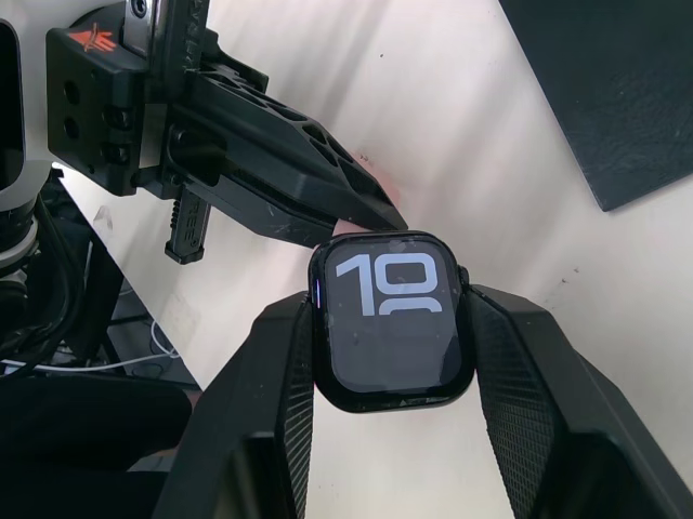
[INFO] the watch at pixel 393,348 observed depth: 90 millimetres
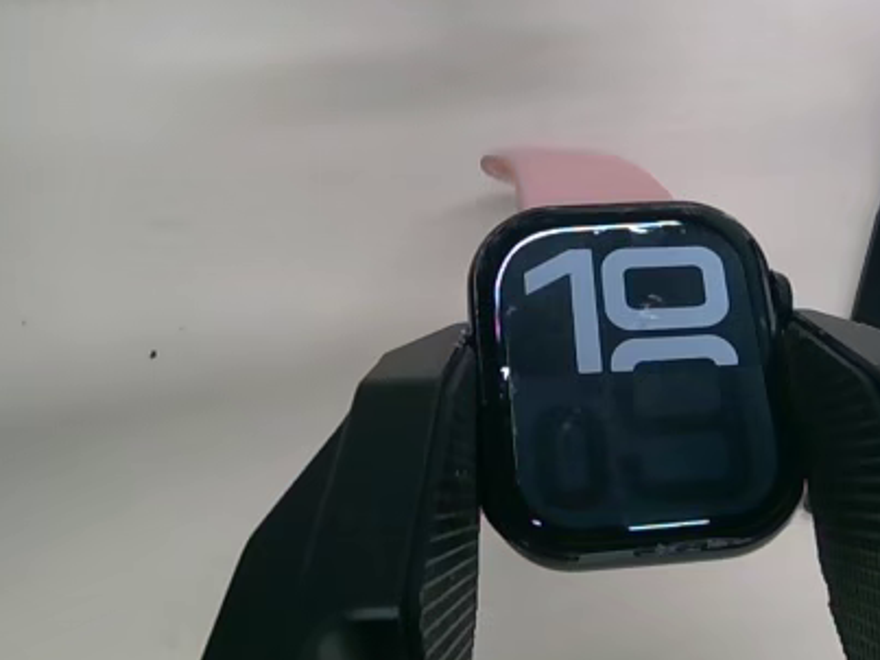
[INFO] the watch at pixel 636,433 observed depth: 89 millimetres
